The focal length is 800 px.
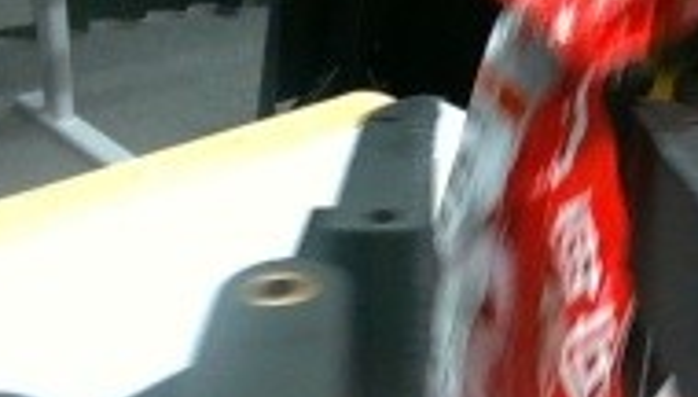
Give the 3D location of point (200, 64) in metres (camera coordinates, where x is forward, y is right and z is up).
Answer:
(2.378, -0.410, 0.382)

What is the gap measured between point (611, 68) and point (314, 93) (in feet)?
5.108

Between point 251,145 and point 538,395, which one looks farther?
point 251,145

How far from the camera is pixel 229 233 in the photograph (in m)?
0.491

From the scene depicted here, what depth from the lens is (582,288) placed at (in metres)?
0.121

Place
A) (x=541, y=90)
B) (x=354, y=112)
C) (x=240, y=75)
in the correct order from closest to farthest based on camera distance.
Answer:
(x=541, y=90), (x=354, y=112), (x=240, y=75)

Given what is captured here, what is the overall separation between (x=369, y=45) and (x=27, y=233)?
1124mm

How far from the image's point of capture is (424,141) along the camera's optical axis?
0.103 meters

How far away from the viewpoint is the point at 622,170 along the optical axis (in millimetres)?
122

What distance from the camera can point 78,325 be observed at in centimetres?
41.0

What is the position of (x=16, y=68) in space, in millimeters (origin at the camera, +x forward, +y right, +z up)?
(2245, -847, 339)

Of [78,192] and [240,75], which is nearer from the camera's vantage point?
[78,192]

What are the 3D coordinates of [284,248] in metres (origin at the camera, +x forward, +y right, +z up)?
(0.483, -0.035, -0.029)

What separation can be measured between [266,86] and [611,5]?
1.573m

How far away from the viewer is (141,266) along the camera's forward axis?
0.455m

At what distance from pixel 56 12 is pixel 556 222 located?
1855mm

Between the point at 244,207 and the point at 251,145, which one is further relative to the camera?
the point at 251,145

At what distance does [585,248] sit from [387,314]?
0.048 metres

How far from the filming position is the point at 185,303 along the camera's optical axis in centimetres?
43.1

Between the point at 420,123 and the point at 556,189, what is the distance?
2.6 cm

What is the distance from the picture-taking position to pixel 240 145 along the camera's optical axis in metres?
0.617

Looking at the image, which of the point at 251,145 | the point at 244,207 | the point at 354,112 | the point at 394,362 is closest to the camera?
the point at 394,362

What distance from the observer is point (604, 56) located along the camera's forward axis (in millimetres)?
112
